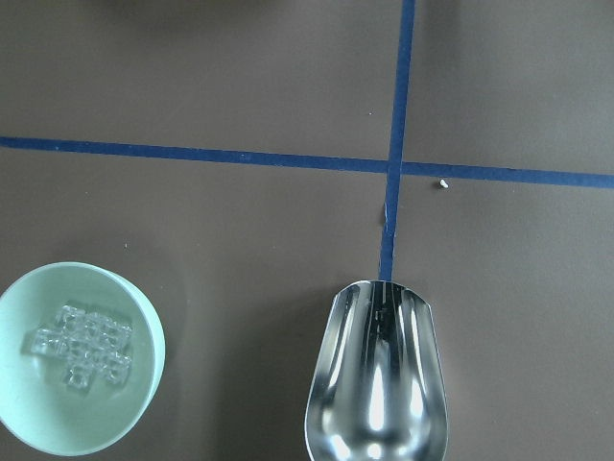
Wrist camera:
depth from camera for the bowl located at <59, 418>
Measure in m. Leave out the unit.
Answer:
0.343
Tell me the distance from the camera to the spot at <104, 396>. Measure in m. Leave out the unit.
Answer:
0.355
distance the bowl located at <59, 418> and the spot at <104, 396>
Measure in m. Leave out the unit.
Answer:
0.034
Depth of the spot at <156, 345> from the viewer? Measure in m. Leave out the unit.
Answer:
0.331
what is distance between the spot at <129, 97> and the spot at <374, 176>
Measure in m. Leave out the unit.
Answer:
0.218
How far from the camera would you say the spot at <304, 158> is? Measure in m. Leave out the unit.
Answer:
0.357
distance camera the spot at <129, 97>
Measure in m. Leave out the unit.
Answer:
0.377
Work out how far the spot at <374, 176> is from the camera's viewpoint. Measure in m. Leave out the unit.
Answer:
0.350
